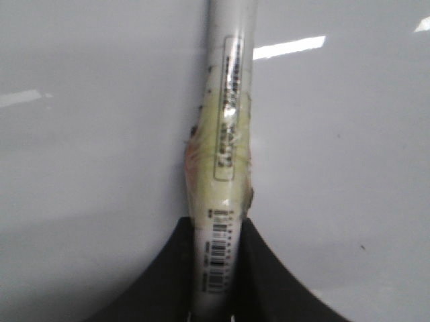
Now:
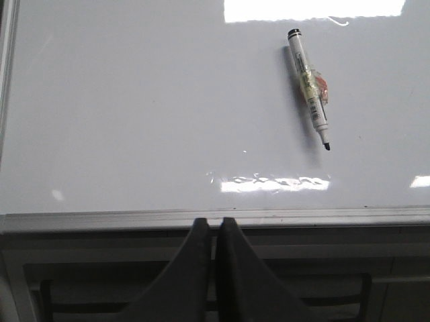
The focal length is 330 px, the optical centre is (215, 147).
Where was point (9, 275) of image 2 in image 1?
out of view
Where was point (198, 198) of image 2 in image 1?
out of view
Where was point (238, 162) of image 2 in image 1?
out of view
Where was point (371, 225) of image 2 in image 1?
out of view
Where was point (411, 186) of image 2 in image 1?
out of view
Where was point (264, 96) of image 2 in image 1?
[95, 189]
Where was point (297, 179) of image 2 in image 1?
out of view
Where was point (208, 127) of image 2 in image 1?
out of view
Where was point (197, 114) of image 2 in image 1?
out of view
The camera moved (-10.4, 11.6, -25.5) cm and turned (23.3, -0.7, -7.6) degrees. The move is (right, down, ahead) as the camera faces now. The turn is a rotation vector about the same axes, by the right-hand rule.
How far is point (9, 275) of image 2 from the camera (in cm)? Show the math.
Match in image 1: out of view, so can't triangulate
Depth ≈ 37.1 cm
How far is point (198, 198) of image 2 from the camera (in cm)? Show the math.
Match in image 1: out of view, so can't triangulate
Depth ≈ 34.5 cm
